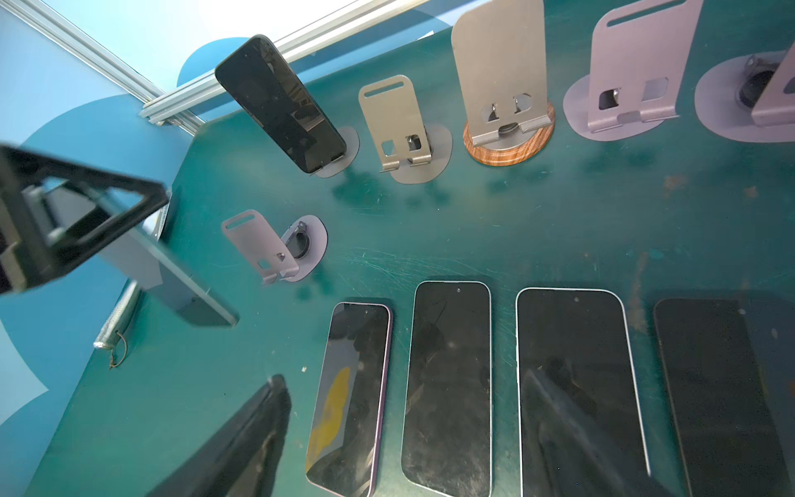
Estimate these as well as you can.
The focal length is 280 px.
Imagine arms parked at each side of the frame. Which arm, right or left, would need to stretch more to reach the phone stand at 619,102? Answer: left
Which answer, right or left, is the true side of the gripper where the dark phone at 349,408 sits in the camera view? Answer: left
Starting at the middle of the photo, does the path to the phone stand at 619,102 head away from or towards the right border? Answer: towards
